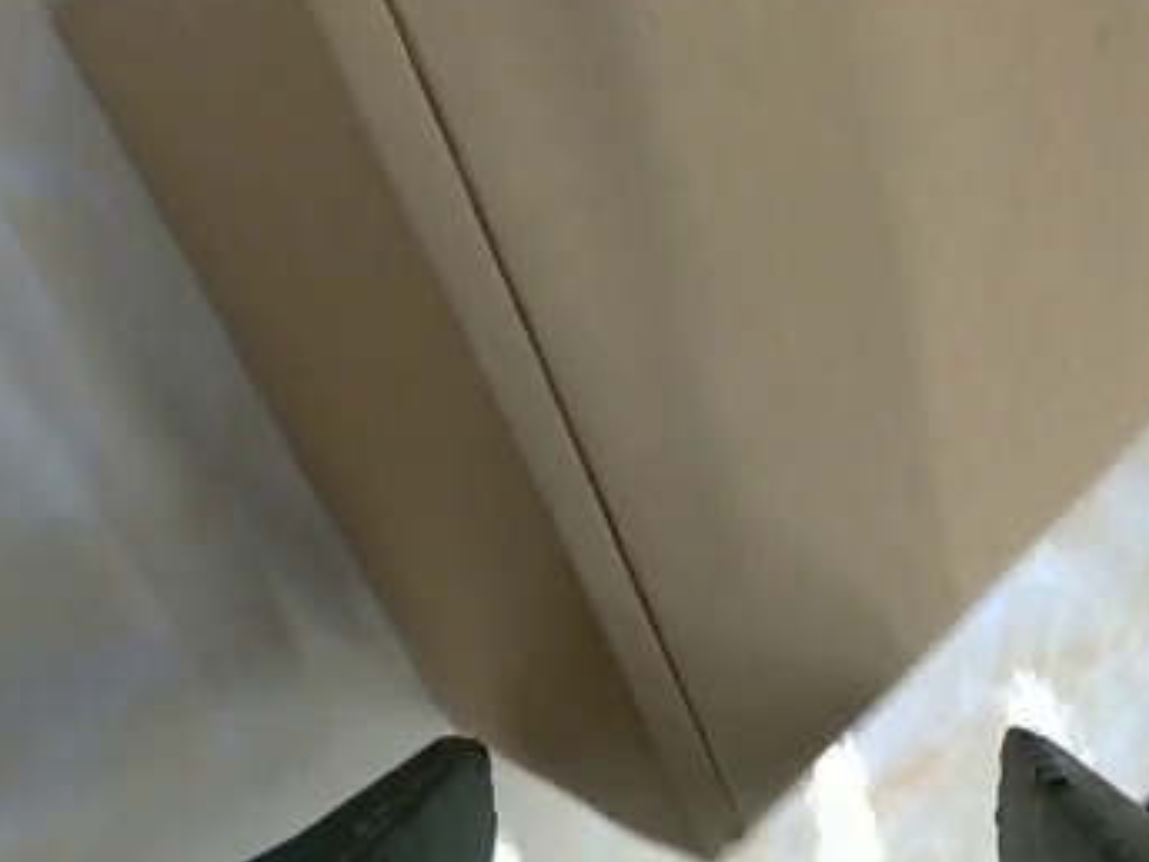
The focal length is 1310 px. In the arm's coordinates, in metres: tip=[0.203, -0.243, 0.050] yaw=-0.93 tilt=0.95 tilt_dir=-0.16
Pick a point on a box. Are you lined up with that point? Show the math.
Box: pixel (703, 205)
Spot straight below the gripper: (533, 686)
Error right in the image ≈ -0.018 m (measured in the arm's xy plane; from this camera angle, the point appears right of the landing spot)
Error up in the image ≈ 0.061 m
Image right, in the arm's axes = (cos(yaw), sin(yaw)) = (cos(-0.93), sin(-0.93)) = (0.598, -0.802)
Image up, in the arm's axes = (-sin(yaw), cos(yaw)) = (0.802, 0.598)
Move = error right × image right + error up × image up = -0.018 × (0.598, -0.802) + 0.061 × (0.802, 0.598) = (0.038, 0.051) m
New position = tip + move = (0.203, -0.243) + (0.038, 0.051) = (0.241, -0.192) m
Length of the move = √(0.038² + 0.051²) = 0.064 m
Lined up (within 0.02 m)? 0.064 ≥ 0.02, so no
